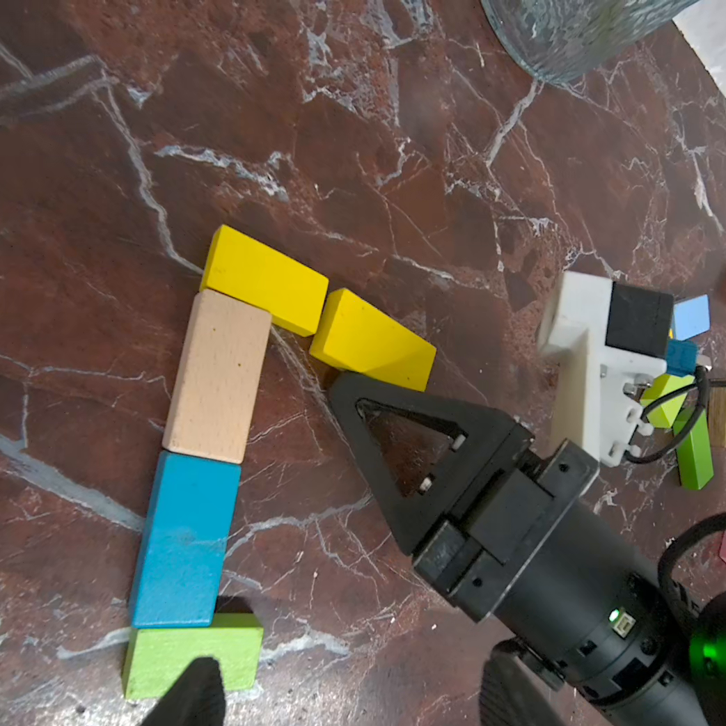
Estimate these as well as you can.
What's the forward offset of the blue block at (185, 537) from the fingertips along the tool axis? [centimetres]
7.6
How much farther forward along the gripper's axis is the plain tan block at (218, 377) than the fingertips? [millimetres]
107
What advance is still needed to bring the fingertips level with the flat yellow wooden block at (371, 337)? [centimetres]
14.9
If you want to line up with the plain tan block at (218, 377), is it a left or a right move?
left
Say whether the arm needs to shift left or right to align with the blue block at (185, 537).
left
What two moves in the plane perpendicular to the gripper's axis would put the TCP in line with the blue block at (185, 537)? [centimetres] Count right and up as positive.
(-6.3, -3.0)
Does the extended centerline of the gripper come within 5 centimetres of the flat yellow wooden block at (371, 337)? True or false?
True
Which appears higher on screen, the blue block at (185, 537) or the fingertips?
The blue block at (185, 537)
